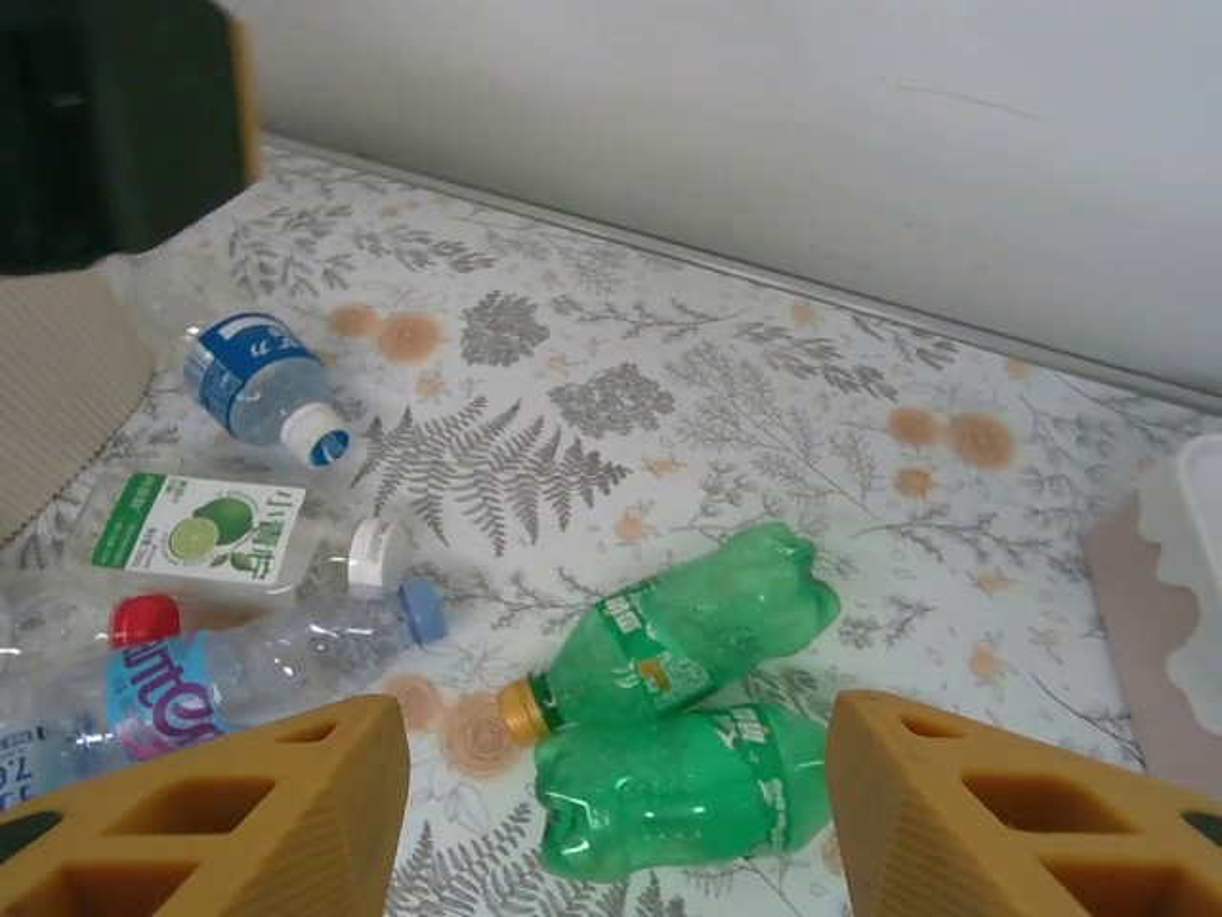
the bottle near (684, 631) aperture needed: 58mm
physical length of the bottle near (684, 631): 153mm
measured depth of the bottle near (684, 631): 330mm
